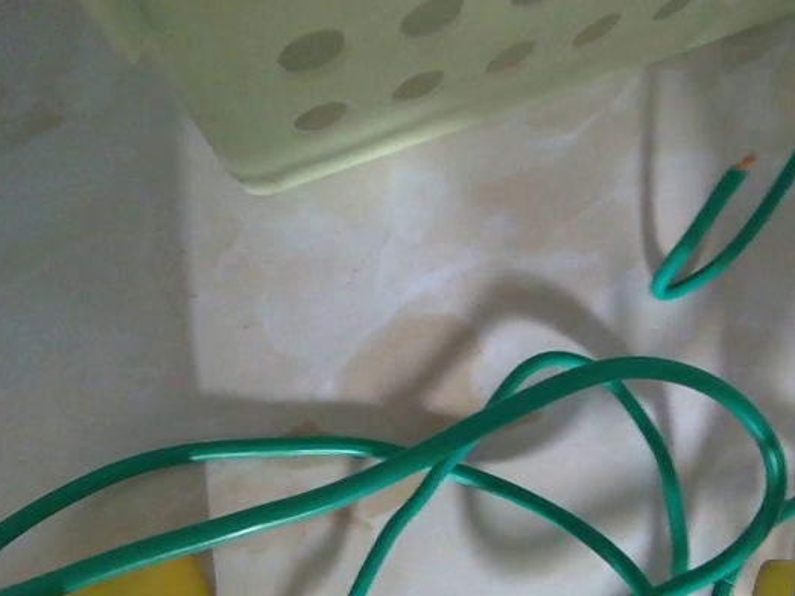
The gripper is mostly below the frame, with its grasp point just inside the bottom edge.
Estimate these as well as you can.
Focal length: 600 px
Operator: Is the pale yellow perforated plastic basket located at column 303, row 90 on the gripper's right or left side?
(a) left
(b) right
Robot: (a)
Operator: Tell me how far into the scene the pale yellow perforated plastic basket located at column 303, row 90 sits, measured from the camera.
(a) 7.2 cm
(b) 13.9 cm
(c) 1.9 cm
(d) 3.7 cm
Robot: (a)
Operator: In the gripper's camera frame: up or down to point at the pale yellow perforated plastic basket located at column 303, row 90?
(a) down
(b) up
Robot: (b)
